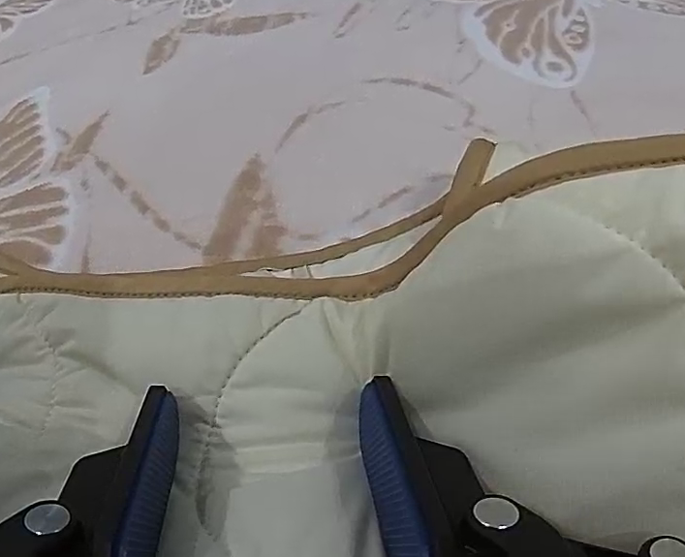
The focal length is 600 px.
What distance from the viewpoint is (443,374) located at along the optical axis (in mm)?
112

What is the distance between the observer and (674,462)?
3.42 inches

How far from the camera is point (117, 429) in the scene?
0.124 metres

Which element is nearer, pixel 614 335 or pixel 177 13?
pixel 614 335

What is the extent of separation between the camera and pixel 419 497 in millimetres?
85

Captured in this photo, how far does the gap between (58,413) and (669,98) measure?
8.23 inches

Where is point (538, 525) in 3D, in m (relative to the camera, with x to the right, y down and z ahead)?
(0.028, 0.035, 0.077)

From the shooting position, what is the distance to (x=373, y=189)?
0.167 metres

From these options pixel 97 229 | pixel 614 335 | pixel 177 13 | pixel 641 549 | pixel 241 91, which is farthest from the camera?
pixel 177 13

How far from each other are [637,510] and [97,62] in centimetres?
24.6

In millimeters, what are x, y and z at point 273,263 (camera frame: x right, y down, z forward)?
(-18, -4, 154)

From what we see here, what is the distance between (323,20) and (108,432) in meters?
0.177

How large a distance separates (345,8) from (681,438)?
0.677 feet

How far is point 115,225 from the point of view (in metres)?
0.168

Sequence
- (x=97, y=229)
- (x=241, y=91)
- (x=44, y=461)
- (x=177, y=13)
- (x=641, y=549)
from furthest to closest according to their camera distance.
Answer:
(x=177, y=13), (x=241, y=91), (x=97, y=229), (x=44, y=461), (x=641, y=549)

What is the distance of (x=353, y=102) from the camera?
7.51 inches

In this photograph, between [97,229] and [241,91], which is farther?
[241,91]

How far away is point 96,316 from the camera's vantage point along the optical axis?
140 mm

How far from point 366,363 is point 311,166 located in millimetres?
73

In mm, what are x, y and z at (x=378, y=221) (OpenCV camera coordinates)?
(10, -15, 160)

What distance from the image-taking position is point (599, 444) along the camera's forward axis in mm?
93

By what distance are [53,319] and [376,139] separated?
10.6 centimetres

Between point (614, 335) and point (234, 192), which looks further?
point (234, 192)
